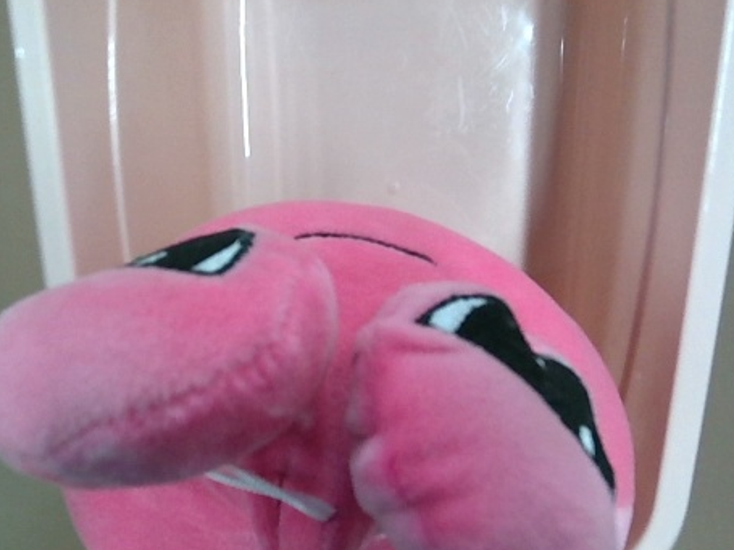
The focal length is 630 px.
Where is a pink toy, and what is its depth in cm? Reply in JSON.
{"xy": [312, 387], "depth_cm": 10.9}
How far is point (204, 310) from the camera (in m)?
0.103
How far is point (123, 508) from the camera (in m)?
0.137
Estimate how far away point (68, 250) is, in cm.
22.7
